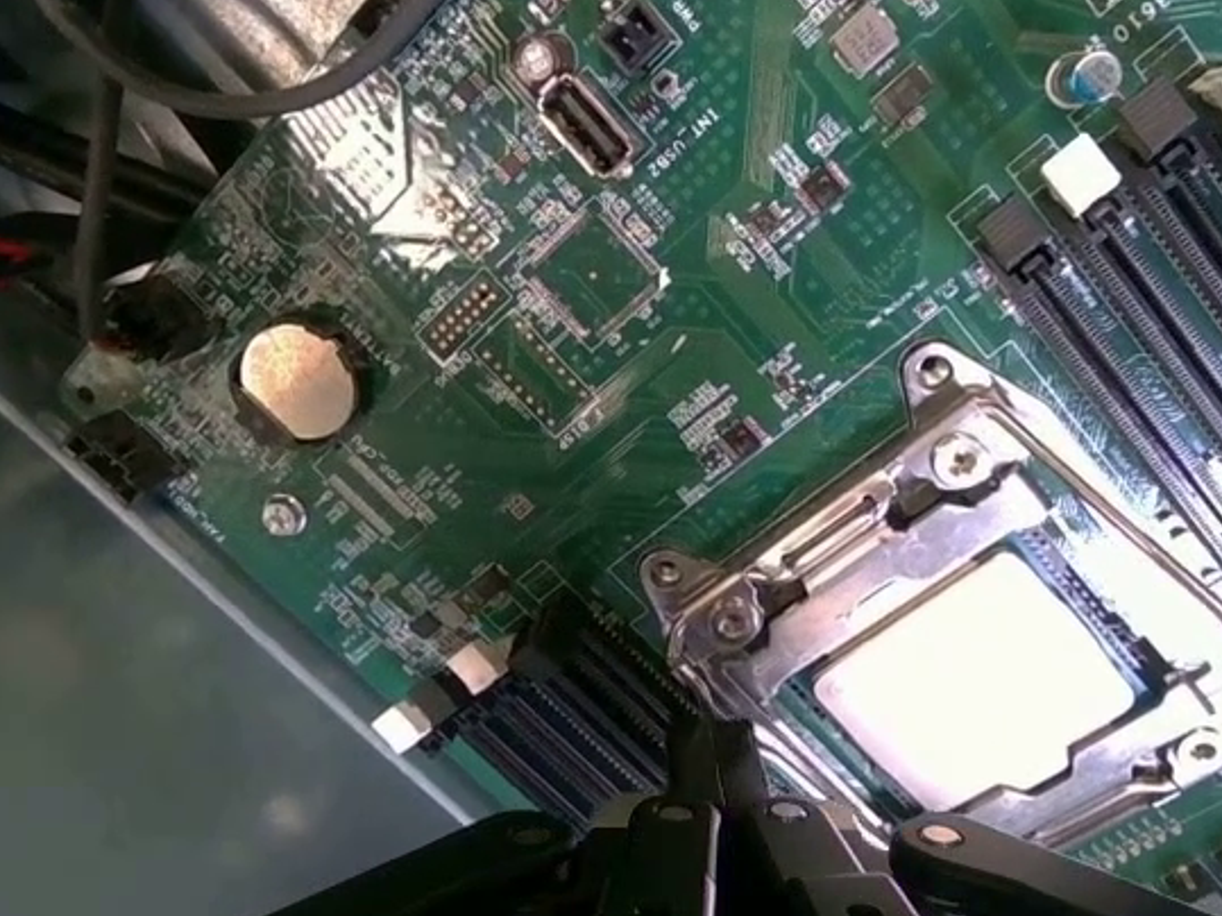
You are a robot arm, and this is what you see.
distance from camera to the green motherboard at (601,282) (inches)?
Maybe 5.6 inches.

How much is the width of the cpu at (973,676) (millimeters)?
That'd be about 43 millimeters.

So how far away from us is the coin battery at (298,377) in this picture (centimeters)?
Somewhere near 14.8 centimeters.

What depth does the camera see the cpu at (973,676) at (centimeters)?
Depth: 15.1 centimeters.

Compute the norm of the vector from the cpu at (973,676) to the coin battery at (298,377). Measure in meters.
Around 0.124 meters.

